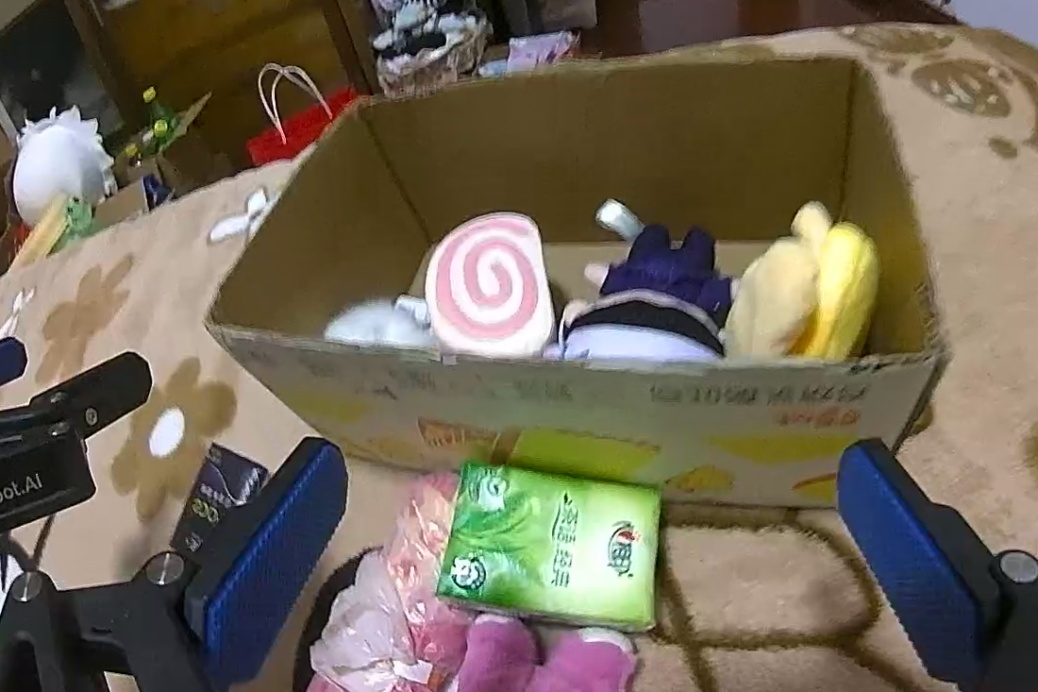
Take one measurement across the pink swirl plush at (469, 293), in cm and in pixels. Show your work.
Physical size ≈ 5.2 cm
Opposite edges: (425, 302), (548, 278)
Apparent size = √((548 - 425)² + (302 - 278)²) = 125 px
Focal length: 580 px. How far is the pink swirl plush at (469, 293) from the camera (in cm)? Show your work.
Depth = focal length · physical size / apparent size = 580 · 5.2 / 125 = 24.1 cm
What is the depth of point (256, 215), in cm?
43.4
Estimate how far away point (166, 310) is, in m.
0.366
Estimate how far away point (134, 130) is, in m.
1.208
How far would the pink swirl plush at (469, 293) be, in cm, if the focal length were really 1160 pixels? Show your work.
Depth = focal length · physical size / apparent size = 1160 · 5.2 / 125 = 48.3 cm
